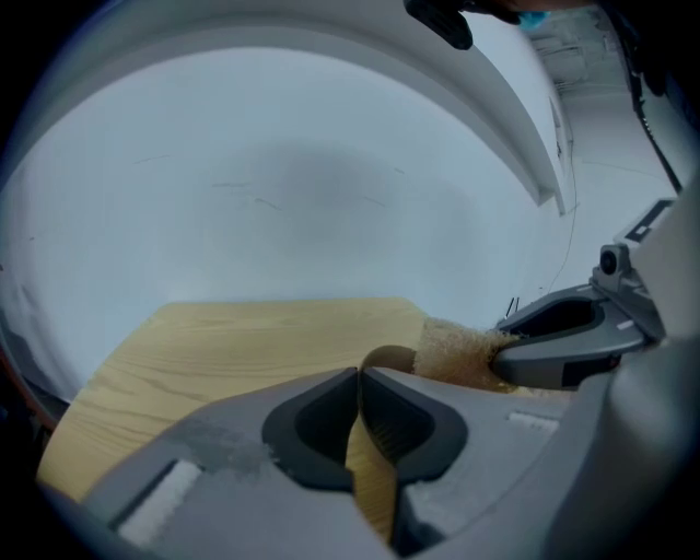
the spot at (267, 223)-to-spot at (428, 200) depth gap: 9.3 cm
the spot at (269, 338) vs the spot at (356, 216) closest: the spot at (269, 338)
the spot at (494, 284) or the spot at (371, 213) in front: the spot at (371, 213)
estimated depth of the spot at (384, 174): 31.6 cm
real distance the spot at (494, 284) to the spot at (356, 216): 73.0 cm
